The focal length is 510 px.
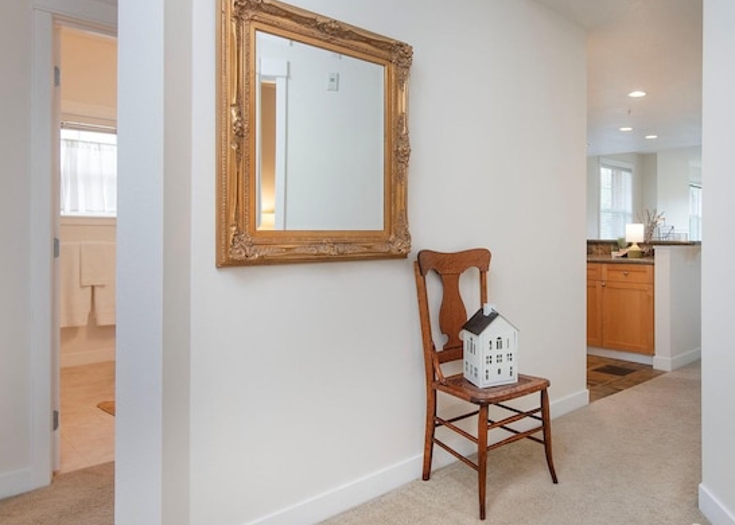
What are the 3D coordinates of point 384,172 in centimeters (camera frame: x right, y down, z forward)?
(7, -37, 214)

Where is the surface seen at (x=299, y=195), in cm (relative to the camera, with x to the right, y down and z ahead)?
(-25, -25, 188)

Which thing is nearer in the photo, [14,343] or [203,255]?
[203,255]

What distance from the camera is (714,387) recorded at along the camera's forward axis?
199cm

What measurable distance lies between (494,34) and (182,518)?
103 inches

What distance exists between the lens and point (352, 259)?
6.74ft

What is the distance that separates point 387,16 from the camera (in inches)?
85.7

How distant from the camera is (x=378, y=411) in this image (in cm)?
221

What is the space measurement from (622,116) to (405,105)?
4.87 meters

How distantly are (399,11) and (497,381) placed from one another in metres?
1.66

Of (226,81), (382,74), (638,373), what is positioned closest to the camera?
(226,81)

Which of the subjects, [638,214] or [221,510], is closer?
[221,510]

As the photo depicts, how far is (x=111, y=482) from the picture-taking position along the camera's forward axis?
231 centimetres

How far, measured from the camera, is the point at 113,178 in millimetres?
4521

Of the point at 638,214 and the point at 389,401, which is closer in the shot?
the point at 389,401

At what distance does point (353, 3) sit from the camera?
2050 millimetres

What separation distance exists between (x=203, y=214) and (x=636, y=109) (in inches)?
219

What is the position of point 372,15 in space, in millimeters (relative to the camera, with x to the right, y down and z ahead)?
(19, -1031, 2122)

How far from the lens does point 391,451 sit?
2.27m

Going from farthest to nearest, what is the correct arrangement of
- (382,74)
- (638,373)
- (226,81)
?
(638,373)
(382,74)
(226,81)

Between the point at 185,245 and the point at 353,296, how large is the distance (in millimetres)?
742

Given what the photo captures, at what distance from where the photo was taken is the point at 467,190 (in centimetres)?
259

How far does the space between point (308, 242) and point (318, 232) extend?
6 cm
